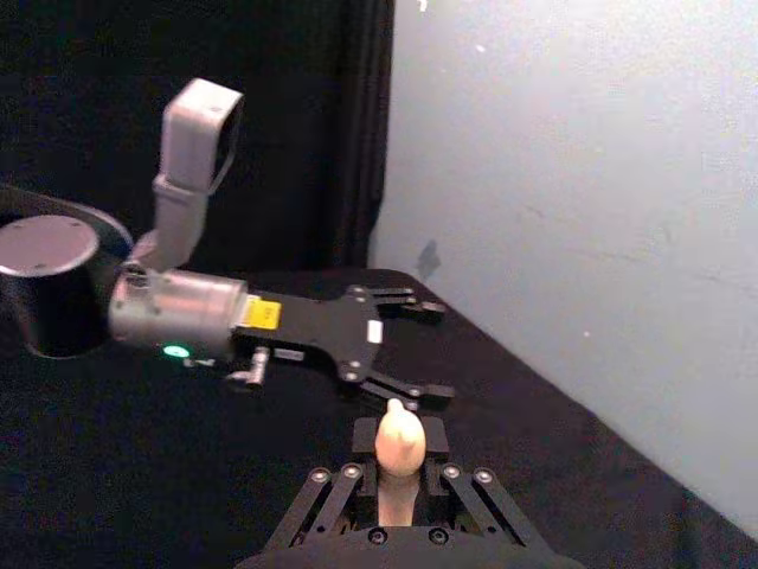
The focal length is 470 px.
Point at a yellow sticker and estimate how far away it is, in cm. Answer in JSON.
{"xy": [262, 314], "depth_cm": 31.2}
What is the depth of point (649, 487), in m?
0.394
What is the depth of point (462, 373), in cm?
54.0
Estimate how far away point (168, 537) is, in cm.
30.1
